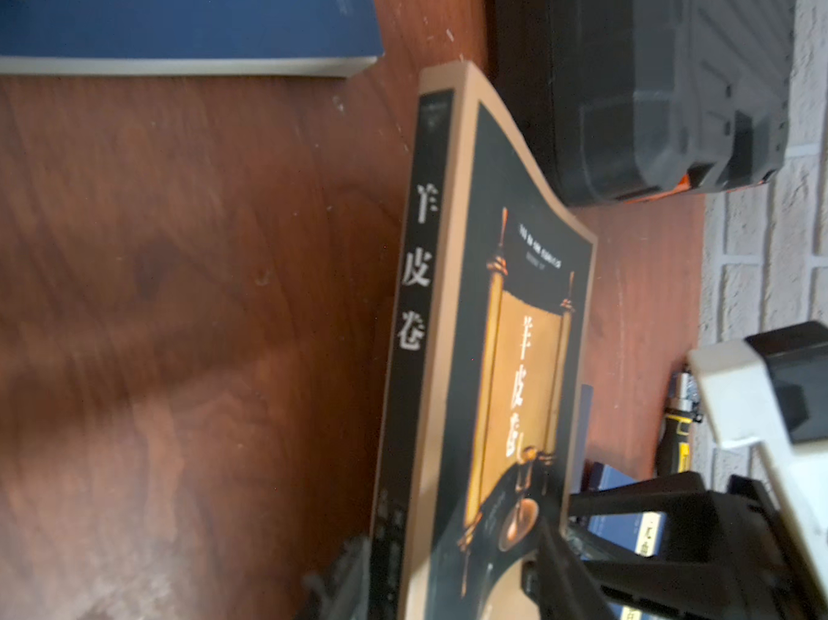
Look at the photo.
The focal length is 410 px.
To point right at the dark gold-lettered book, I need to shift 1.0 cm right and 4.9 cm up.
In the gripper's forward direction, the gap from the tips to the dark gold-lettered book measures 4.4 cm.
